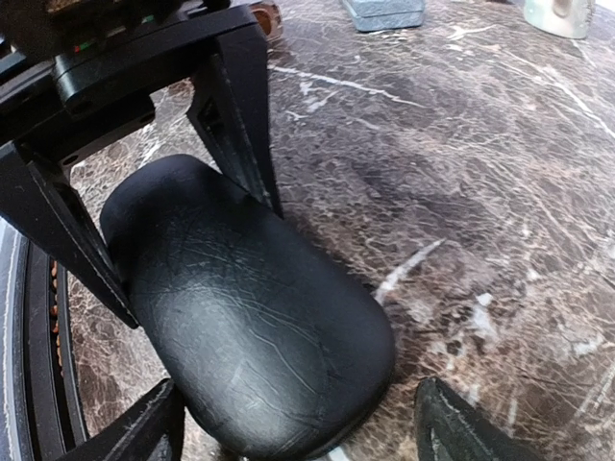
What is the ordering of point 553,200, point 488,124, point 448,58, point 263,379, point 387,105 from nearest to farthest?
point 263,379
point 553,200
point 488,124
point 387,105
point 448,58

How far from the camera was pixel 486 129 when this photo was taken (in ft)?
0.524

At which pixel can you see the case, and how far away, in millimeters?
(251, 318), 83 millimeters

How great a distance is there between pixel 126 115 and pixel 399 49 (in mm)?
214

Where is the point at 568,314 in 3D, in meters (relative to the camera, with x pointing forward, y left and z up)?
(0.095, -0.104, -0.032)

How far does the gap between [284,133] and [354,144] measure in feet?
0.147

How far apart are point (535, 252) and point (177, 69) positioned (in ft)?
0.522

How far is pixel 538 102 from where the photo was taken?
164 mm

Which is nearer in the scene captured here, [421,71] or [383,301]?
[383,301]

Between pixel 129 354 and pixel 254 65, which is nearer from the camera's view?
pixel 254 65

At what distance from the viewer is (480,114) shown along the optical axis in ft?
0.550

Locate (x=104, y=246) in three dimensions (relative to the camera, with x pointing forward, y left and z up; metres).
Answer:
(0.118, 0.078, -0.006)

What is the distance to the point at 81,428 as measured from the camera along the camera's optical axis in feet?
0.366

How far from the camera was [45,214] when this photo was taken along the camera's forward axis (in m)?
0.078

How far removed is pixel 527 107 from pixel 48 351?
0.322 metres

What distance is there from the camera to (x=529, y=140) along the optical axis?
148mm

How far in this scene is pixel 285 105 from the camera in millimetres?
214

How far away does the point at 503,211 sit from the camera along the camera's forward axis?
5.07 inches
